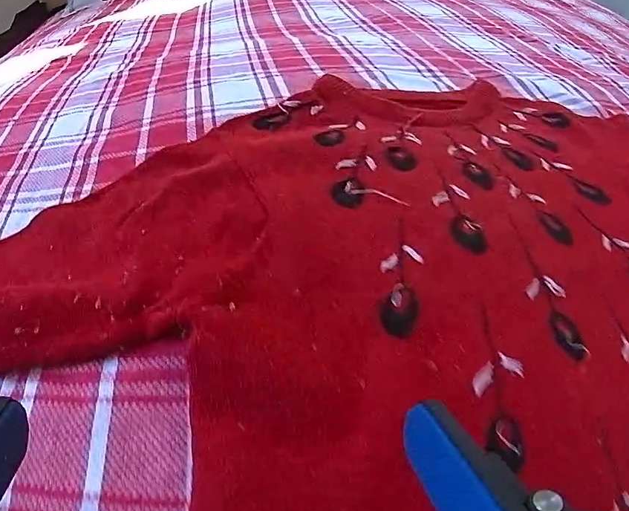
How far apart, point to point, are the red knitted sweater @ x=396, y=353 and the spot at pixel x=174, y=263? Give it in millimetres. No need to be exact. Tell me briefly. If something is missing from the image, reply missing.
Around 120 millimetres, point to point.
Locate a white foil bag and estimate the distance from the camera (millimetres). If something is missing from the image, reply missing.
missing
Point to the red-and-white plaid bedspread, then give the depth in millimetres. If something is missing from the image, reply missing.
x=76, y=115, 398 millimetres
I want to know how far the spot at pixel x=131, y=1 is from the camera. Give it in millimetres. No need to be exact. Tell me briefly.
Depth: 874 millimetres.
